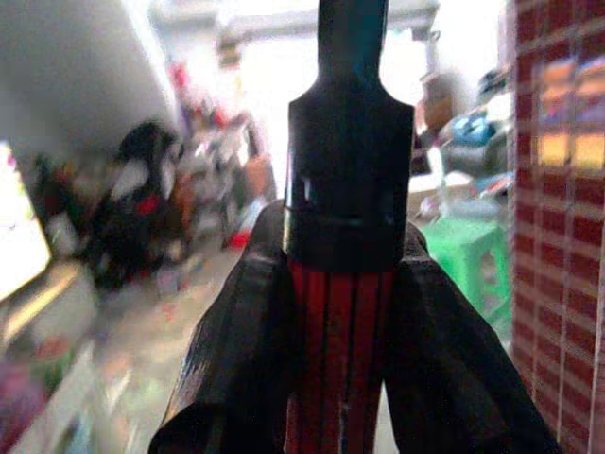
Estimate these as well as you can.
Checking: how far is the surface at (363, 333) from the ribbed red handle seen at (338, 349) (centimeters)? 0.6
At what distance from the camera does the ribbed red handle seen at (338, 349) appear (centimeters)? 7.1
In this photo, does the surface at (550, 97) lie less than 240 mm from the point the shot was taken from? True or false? false
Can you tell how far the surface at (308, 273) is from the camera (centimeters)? 6.6
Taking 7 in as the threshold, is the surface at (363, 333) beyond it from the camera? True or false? false
